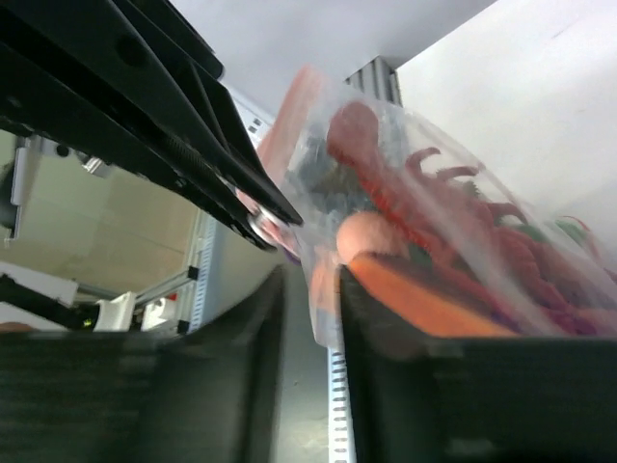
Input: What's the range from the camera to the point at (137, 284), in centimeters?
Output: 170.0
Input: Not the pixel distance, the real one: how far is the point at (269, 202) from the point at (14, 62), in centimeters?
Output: 9.2
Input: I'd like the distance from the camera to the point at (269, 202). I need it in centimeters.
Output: 15.6
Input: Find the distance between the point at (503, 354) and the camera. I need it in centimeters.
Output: 3.3
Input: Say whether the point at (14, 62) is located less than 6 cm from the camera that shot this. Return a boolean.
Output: False
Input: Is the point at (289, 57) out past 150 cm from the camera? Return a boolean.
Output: False
